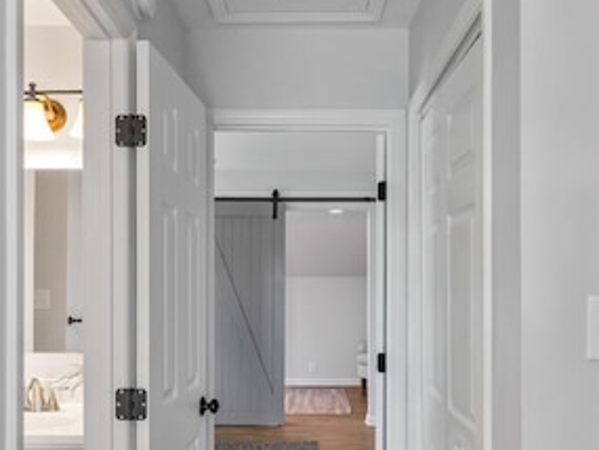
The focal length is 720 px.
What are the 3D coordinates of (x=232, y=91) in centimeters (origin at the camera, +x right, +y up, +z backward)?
(-28, 55, -304)

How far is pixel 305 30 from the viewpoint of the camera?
3060 millimetres

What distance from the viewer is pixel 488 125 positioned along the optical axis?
1.72 m

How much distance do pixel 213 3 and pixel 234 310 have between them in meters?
4.52

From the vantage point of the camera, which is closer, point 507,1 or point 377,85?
point 507,1

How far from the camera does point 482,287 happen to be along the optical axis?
5.77 feet

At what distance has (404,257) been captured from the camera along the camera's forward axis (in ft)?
9.87

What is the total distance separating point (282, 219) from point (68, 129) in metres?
4.26

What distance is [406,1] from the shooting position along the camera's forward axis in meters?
2.79

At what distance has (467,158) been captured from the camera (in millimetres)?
2035

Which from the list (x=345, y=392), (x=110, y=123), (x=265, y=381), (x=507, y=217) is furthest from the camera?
(x=345, y=392)

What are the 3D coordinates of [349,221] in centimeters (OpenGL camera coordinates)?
(57, 2, -820)

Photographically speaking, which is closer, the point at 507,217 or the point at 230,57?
the point at 507,217

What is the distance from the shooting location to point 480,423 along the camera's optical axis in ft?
5.60

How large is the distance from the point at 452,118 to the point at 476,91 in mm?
331

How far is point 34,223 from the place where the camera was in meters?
2.85

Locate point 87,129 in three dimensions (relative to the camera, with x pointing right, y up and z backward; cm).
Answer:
(-59, 26, -201)

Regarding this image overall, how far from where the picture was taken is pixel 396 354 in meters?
2.98

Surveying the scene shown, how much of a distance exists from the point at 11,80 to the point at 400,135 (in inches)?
80.2

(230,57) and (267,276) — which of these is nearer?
(230,57)

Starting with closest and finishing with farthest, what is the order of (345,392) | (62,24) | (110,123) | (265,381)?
(110,123)
(62,24)
(265,381)
(345,392)

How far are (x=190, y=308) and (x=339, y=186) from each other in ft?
13.7

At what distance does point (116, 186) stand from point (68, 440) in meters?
0.86
